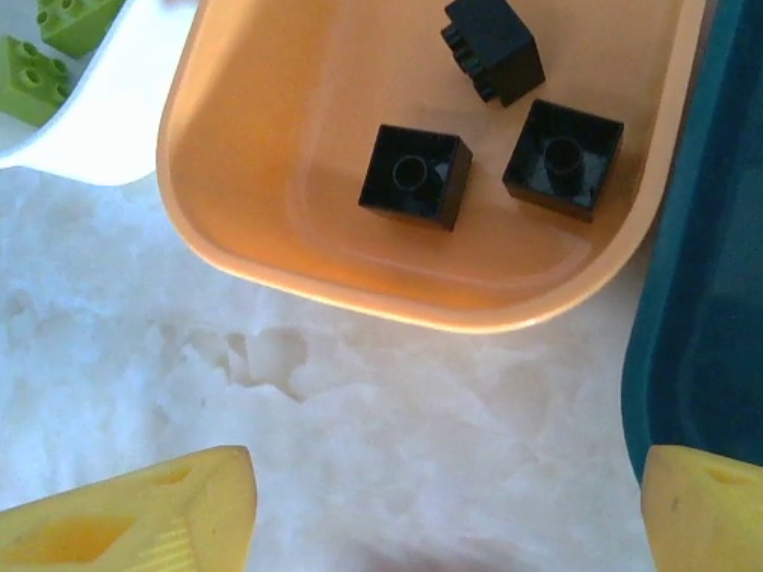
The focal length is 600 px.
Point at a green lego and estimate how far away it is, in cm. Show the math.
Location: (24, 83)
Edge pixels: (6, 112), (35, 47)
Apparent span = √((35 − 6)² + (112 − 47)²) = 71 px
True span ≈ 3.6 cm
Depth = focal length × true span / apparent span = 600 × 3.6 / 71 = 30.4 cm
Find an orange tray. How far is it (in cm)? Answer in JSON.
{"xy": [316, 46], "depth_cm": 25.5}
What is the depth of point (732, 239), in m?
0.20
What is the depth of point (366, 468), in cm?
22.2
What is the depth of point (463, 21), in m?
0.21
